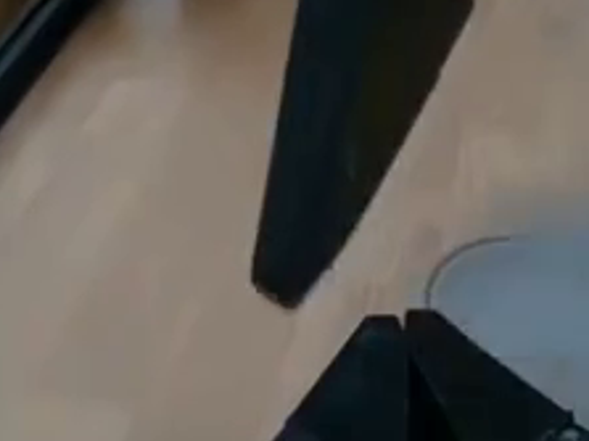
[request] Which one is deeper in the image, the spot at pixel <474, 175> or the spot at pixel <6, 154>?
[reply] The spot at pixel <6, 154> is deeper.
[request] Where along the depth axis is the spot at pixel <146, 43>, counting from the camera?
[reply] It's 431 millimeters away.
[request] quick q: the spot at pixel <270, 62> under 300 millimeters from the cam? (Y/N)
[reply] N
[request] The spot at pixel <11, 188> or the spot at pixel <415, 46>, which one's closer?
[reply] That would be the spot at pixel <415, 46>.
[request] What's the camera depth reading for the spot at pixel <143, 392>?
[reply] Estimated at 286 millimeters.
